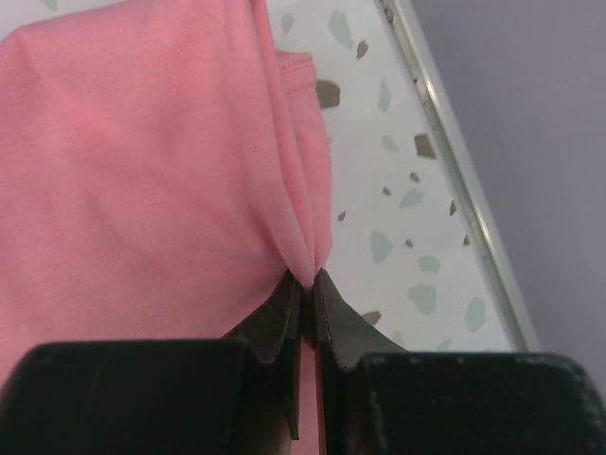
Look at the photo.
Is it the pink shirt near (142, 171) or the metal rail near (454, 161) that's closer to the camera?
The pink shirt.

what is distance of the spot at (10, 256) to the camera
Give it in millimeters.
About 126 mm.

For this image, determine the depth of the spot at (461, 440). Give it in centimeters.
About 2.9 cm.

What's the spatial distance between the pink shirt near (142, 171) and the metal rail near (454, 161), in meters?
About 0.163 m.

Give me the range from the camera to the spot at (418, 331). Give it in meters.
About 0.199 m.

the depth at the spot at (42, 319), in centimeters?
About 13.0 cm.

